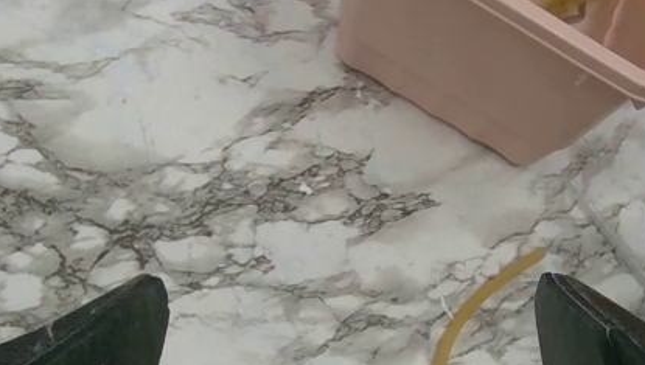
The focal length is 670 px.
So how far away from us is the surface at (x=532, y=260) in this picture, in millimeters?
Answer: I'd say 446 mm.
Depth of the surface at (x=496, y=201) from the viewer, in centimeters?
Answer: Roughly 46 cm from the viewpoint.
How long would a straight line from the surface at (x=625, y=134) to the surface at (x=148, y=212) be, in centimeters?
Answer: 37 cm or so.
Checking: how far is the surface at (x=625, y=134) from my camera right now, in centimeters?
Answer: Maybe 52 cm.
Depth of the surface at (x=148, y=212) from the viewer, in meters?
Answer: About 0.41 m.
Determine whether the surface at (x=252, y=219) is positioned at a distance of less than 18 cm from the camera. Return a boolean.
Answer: false
